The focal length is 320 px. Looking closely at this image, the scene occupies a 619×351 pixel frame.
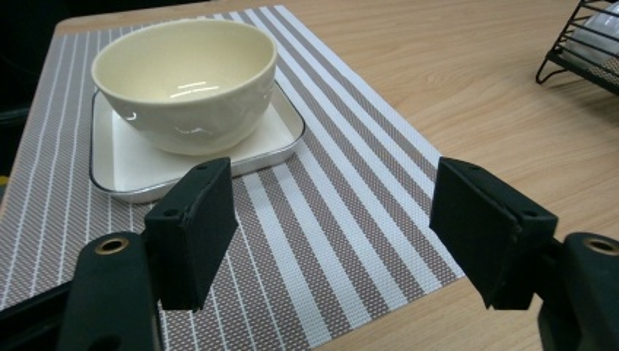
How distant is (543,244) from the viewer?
2.79 inches

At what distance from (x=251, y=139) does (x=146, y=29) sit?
0.378 feet

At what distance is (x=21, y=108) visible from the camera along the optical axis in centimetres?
134.5

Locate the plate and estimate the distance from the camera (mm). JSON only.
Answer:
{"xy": [282, 132], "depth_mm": 261}

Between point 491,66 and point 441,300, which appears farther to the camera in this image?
point 491,66

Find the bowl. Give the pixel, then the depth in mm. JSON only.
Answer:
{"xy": [184, 76], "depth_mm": 267}

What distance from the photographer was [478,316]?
164 mm

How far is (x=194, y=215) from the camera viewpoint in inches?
2.98

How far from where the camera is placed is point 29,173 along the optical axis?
0.231 m

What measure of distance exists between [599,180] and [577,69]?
0.114 meters

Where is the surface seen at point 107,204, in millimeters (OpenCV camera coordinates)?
(-136, 19, 212)

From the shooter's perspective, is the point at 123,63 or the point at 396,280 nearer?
the point at 396,280

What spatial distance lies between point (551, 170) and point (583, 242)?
8.48 inches

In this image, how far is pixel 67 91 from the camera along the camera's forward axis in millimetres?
308

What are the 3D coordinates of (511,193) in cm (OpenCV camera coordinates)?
(5.1, 0.5, 8.0)

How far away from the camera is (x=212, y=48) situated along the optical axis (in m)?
0.263

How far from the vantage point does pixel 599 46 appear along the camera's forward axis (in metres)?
0.267

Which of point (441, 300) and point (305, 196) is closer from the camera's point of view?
point (441, 300)

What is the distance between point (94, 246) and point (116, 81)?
0.636 feet
